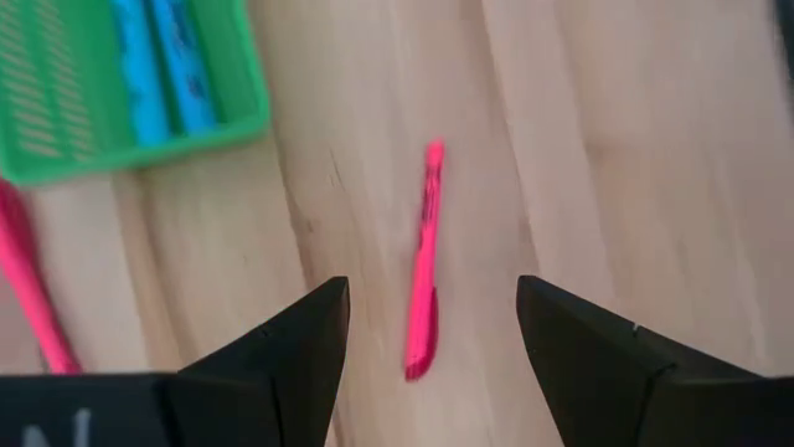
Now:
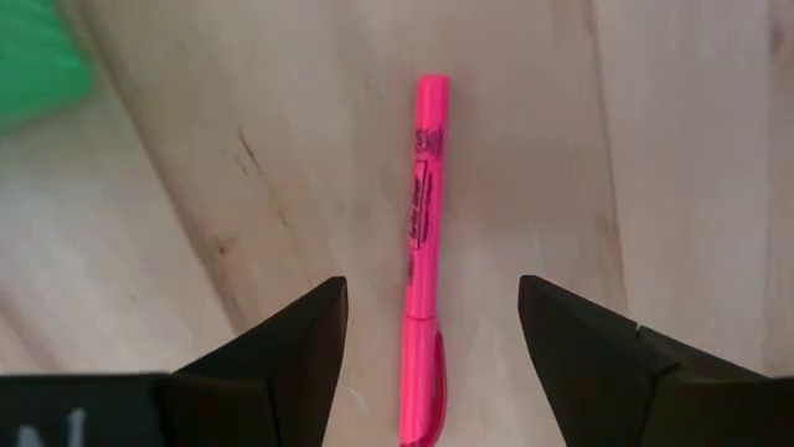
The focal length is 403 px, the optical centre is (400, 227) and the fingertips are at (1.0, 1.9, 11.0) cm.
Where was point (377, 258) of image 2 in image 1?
[401, 236]
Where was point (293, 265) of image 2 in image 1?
[351, 241]
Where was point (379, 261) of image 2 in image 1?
[402, 237]
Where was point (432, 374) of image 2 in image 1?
[429, 321]
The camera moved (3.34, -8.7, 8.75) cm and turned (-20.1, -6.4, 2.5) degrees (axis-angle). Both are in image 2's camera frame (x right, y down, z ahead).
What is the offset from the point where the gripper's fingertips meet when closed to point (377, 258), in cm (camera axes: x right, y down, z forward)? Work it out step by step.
Same point in image 1: (401, 236)
Lens distortion: small
With the camera's turn undone = (401, 236) rotated by (20.1, 6.4, -2.5) degrees = (445, 88)
Parallax in y = 88 - 258 = -170 px
Pixels from centre = 88 - 227 = -139 px
Depth = (focal length * move down - pixels from centre * move ahead) / parallax = (403 * (-8.7) - (-139) * 8.75) / (-170) = (-3506.1 - (-1216.25)) / (-170) = -2289.85 / (-170) = 13.5 cm
Right of the camera = (x - centre x) * depth / focal length = (377 - 400) * 13.5 / 403 = -0.8 cm
Down from the camera = (y - centre y) * depth / focal length = (258 - 227) * 13.5 / 403 = 1.0 cm
From the fingertips = (right, down, depth) - fingertips = (-0.8, 1.0, 13.5) - (1.0, 1.9, 11.0) = (-1.8, -0.9, 2.5) cm
Between the fingers? no
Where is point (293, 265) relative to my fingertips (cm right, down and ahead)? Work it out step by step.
Same point in image 1: (351, 241)
Lens distortion: small
With the camera's turn undone = (351, 241) rotated by (20.1, 6.4, -2.5) degrees = (393, 97)
Parallax in y = 97 - 265 = -168 px
Pixels from centre = 97 - 227 = -130 px
Depth = (focal length * move down - pixels from centre * move ahead) / parallax = (403 * (-8.7) - (-130) * 8.75) / (-168) = (-3506.1 - (-1137.5)) / (-168) = -2368.6 / (-168) = 14.1 cm
Right of the camera = (x - centre x) * depth / focal length = (293 - 400) * 14.1 / 403 = -3.7 cm
Down from the camera = (y - centre y) * depth / focal length = (265 - 227) * 14.1 / 403 = 1.3 cm
From the fingertips = (right, down, depth) - fingertips = (-3.7, 1.3, 14.1) - (1.0, 1.9, 11.0) = (-4.7, -0.6, 3.1) cm
Between the fingers? no
